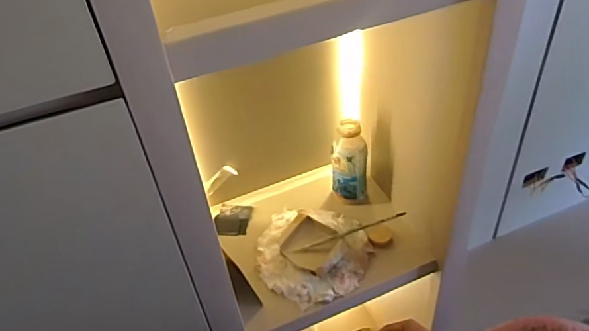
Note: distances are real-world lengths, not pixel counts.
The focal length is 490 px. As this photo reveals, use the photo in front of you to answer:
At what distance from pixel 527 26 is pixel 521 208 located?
0.533 metres

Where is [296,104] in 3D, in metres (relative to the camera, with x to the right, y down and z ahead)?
(0.004, -0.105, 0.861)

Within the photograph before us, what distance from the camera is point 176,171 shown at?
0.455 metres

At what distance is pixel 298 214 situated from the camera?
0.837m

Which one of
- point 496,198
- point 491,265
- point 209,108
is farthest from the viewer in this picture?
point 491,265

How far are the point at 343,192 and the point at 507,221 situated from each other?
2.277 feet

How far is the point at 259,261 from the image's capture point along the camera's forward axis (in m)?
0.804

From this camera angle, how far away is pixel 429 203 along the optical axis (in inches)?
30.29

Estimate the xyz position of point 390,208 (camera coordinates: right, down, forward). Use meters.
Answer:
(0.169, 0.077, 0.876)

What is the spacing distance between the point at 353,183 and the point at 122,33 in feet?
1.840

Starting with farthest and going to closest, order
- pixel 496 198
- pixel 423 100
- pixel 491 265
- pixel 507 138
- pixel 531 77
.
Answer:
pixel 491 265
pixel 496 198
pixel 507 138
pixel 531 77
pixel 423 100

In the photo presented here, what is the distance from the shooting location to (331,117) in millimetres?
905

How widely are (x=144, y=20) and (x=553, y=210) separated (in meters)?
1.275

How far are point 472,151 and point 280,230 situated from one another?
0.354 metres

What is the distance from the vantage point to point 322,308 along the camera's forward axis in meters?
0.741

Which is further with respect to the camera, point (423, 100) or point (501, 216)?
point (501, 216)

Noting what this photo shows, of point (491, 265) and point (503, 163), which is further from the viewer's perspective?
point (491, 265)

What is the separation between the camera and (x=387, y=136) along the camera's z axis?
0.816m

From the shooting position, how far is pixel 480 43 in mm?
527

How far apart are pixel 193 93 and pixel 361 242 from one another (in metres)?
0.359

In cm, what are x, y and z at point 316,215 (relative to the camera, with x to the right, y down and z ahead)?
(3.8, 8.5, 84.4)

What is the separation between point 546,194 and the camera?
129.8 cm
